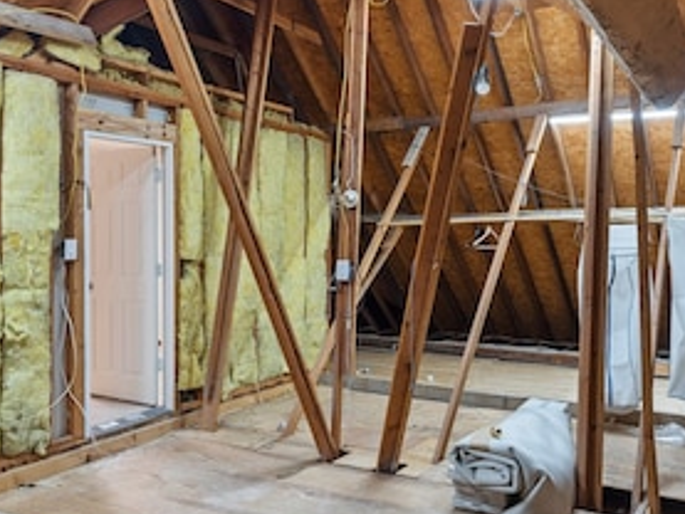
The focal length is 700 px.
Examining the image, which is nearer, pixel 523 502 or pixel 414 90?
pixel 523 502

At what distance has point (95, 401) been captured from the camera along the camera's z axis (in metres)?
5.49

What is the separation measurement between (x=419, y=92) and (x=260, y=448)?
398 centimetres

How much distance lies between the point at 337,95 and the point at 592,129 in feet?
14.0

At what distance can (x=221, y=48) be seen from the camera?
20.7 ft

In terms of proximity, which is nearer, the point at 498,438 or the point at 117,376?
the point at 498,438

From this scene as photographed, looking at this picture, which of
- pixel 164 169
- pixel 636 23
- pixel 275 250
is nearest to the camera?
pixel 636 23

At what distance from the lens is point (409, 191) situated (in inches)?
324

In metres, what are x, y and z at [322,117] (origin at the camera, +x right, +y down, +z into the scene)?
(-0.23, -1.53, 7.57)

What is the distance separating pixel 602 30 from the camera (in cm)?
116

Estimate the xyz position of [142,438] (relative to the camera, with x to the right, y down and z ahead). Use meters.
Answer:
(-1.37, 1.23, 4.71)

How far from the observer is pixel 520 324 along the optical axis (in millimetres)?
8665

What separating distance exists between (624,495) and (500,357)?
4.07 metres

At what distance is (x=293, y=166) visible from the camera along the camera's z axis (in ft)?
21.5

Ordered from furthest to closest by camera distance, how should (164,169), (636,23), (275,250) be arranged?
(275,250), (164,169), (636,23)

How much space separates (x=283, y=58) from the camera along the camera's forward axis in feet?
23.6

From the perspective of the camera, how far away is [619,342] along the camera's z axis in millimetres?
5099

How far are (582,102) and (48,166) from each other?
14.7 ft

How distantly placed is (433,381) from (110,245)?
329 cm

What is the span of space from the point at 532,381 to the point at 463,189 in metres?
2.19

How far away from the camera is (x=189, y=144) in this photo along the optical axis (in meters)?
5.24

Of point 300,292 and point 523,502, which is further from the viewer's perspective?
point 300,292

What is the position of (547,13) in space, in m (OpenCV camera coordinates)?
(1.77, -2.12, 6.07)
